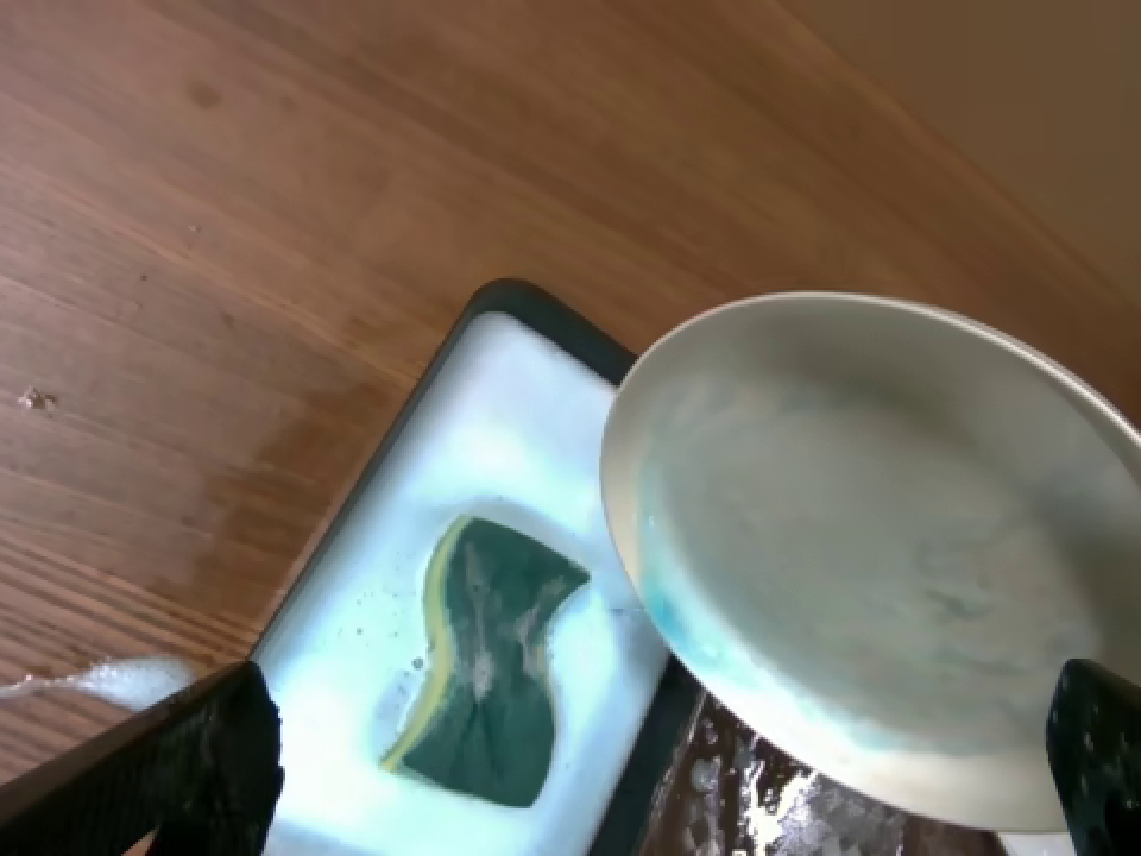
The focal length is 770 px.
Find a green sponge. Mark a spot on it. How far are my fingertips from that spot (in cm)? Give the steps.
Where the fingertips would meet: pixel (657, 702), depth ≈ 9.5 cm
Green sponge: pixel (481, 733), depth ≈ 34.5 cm
Forward = object depth - fingertip depth = 34.5 - 9.5 = 25.0 cm
Right of the fingertips ≈ -8.1 cm
Down from the fingertips ≈ 10.3 cm
Total distance = √(forward² + right² + down²) = √(25.0² + (-8.1)² + 10.3²) = 28.2 cm
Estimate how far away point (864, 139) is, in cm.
56.2
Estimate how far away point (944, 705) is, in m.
0.238
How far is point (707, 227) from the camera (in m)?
0.478
